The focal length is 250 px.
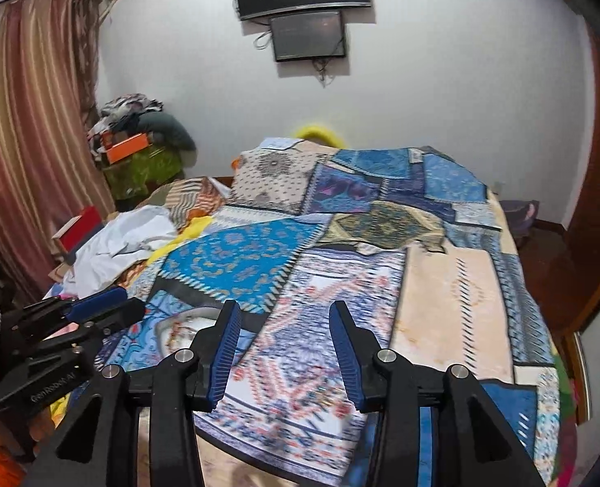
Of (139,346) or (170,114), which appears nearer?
(139,346)

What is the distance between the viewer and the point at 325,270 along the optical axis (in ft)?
1.240

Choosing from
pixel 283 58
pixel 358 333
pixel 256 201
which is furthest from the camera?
pixel 283 58

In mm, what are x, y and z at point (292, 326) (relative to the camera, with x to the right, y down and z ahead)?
(-8, 102, 301)

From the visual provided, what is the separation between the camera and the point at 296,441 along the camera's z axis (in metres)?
0.156

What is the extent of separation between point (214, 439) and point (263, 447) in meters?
0.043

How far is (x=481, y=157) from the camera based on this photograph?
4.022 feet

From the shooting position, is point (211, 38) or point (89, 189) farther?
point (89, 189)

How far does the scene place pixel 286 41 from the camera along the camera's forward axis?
1.041 metres

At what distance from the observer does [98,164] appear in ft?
4.205

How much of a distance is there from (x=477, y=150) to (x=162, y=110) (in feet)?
6.978

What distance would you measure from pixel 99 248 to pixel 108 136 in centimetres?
106.4

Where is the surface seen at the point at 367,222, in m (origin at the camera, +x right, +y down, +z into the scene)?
(0.136, -0.042, 0.493)

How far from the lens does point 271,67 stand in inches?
47.95

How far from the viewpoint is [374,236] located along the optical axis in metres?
0.463

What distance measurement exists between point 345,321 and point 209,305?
0.290m

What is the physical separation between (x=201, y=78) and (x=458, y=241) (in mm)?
1689

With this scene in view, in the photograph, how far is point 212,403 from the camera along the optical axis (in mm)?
62

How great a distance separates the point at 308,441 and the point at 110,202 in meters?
1.982

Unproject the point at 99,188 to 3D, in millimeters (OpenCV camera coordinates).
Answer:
(-1433, -405, 1367)

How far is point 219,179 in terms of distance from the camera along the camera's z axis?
1068 mm

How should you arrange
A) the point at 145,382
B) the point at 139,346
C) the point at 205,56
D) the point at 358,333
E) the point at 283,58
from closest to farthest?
the point at 145,382 → the point at 358,333 → the point at 139,346 → the point at 283,58 → the point at 205,56
